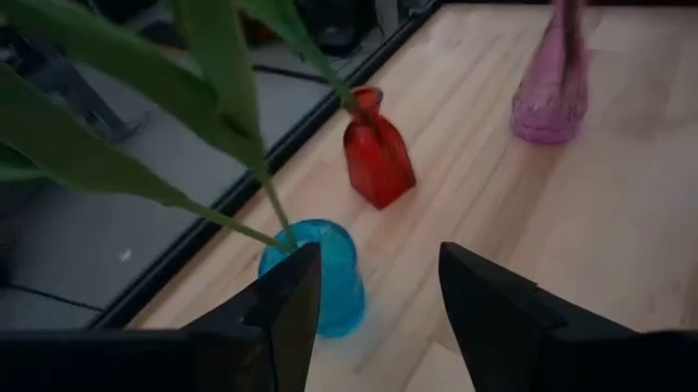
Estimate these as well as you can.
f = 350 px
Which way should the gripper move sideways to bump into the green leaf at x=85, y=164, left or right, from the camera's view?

left

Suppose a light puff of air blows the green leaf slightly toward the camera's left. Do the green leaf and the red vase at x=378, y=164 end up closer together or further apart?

further apart

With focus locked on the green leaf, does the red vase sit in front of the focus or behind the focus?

behind the focus

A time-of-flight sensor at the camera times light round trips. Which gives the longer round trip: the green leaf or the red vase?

the red vase

